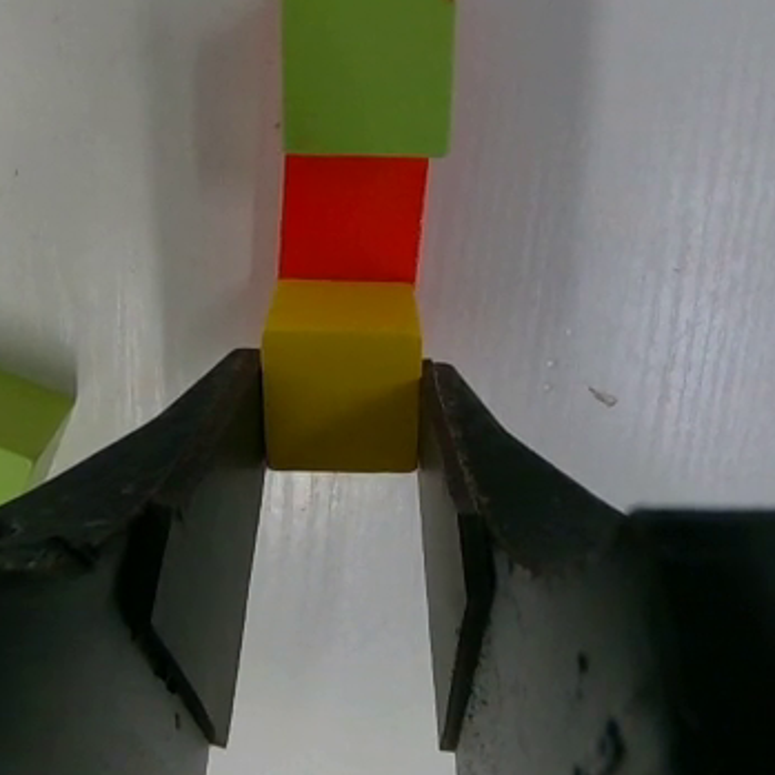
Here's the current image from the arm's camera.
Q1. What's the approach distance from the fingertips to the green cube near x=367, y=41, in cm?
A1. 2.0 centimetres

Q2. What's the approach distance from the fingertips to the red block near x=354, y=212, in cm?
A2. 2.4 centimetres

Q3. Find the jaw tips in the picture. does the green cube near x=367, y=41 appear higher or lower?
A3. higher

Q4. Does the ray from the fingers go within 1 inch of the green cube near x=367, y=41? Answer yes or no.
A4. no

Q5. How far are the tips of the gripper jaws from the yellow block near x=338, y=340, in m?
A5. 0.019 metres

